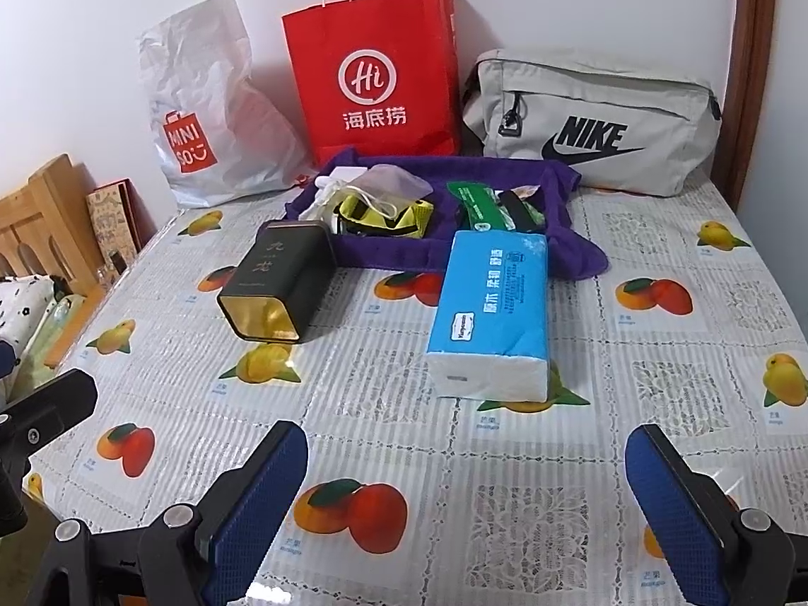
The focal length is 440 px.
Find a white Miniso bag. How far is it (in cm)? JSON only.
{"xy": [224, 141], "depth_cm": 52.1}
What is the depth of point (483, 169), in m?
0.583
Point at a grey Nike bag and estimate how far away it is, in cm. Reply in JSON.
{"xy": [628, 126], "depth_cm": 51.9}
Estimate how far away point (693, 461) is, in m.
0.282
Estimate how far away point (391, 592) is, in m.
0.233
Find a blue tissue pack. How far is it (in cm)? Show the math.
Location: (487, 349)
Opposite edges: (435, 315), (546, 315)
Apparent size = 546 - 435 = 111 px
Physical size ≈ 8.4 cm
Depth = focal length × physical size / apparent size = 440 × 8.4 / 111 = 33.3 cm
